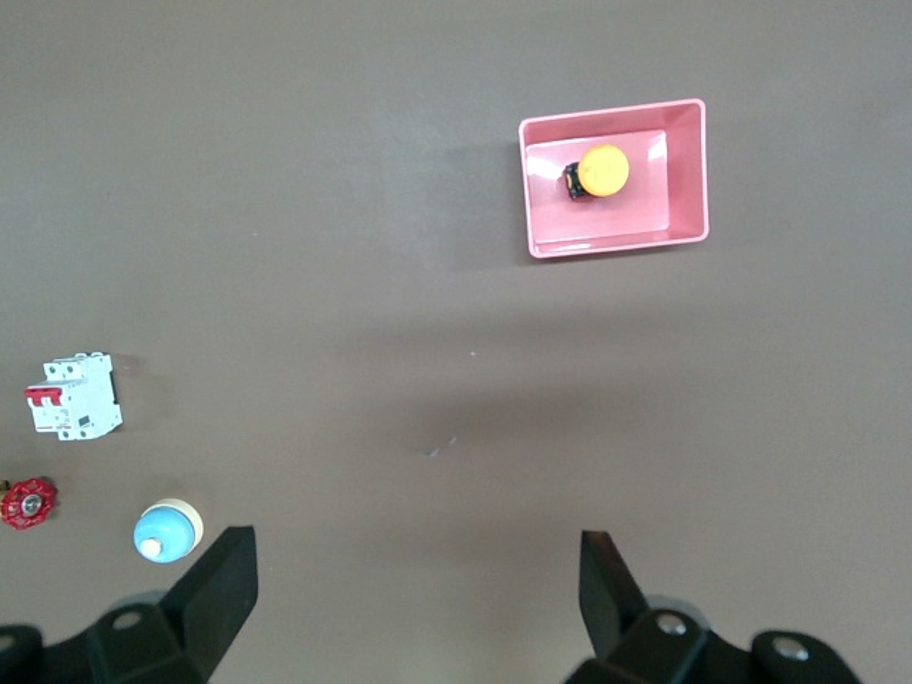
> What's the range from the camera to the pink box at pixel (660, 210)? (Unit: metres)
Roughly 0.505 m from the viewpoint.
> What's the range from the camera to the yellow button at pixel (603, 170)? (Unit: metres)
Roughly 0.422 m from the viewpoint.
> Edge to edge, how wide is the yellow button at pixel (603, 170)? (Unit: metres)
Best guess: 0.039 m.
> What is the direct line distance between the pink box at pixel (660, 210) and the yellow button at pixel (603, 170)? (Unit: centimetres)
11.2 cm
